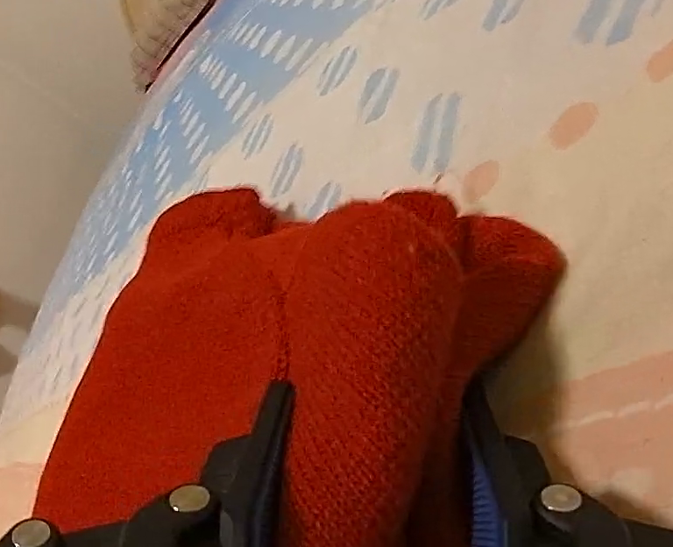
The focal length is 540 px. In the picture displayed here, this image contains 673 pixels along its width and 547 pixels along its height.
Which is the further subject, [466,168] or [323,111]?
[323,111]

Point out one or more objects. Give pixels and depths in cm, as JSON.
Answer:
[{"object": "red garment", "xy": [363, 302], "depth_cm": 10.0}]

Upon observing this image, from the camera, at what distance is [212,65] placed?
651mm

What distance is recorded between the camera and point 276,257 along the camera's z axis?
0.172 metres

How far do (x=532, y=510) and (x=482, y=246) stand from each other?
63mm

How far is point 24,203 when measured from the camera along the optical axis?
1.899 m

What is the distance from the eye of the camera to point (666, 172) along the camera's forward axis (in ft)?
0.320

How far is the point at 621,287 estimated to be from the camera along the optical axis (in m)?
0.096

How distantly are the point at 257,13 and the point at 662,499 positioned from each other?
2.081 feet

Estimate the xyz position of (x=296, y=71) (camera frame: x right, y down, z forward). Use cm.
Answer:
(-2.8, -13.4, 34.5)

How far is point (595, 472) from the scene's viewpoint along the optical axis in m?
0.084

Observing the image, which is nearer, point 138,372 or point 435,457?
point 435,457

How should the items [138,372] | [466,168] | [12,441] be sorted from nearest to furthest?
1. [466,168]
2. [138,372]
3. [12,441]

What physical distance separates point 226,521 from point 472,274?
2.81 inches

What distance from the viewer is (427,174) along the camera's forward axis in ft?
0.547

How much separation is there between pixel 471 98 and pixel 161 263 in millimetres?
148

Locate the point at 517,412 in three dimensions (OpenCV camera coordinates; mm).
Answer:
(36, 28, 103)

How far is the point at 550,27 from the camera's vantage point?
0.491 feet
